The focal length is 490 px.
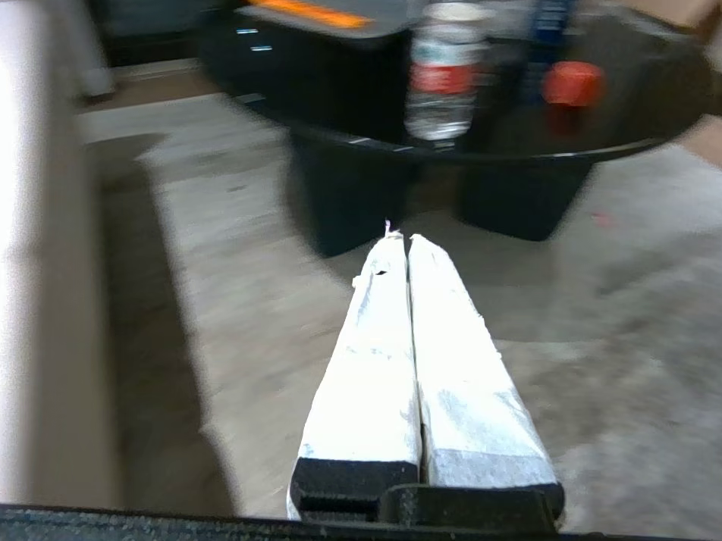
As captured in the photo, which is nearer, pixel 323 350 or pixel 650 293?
pixel 323 350

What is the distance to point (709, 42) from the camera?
1.728m

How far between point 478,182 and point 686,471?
0.660 m

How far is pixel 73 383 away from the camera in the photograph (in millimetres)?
512

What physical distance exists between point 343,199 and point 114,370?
20.99 inches

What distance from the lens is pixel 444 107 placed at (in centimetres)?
58.8

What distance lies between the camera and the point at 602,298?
1.026m

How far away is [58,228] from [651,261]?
1.165m

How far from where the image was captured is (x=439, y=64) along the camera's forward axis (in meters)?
0.551

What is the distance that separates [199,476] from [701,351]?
3.068ft

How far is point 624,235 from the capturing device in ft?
3.882

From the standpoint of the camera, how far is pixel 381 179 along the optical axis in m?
1.029

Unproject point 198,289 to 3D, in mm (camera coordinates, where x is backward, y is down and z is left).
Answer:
(-1020, 40, 343)

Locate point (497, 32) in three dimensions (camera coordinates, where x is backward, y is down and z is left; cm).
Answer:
(-88.3, -42.9, -24.4)

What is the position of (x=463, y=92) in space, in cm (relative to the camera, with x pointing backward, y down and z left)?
(-58.4, -21.1, -12.0)

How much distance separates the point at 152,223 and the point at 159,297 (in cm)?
25.8

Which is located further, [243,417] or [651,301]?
[651,301]

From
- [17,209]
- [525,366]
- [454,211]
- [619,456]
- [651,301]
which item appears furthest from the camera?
[454,211]

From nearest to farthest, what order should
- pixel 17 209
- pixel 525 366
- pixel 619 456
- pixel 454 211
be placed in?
pixel 17 209, pixel 619 456, pixel 525 366, pixel 454 211

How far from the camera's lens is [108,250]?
1.100 meters

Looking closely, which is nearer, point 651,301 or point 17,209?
point 17,209

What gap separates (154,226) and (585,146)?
0.958m

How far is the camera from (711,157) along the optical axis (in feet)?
4.880
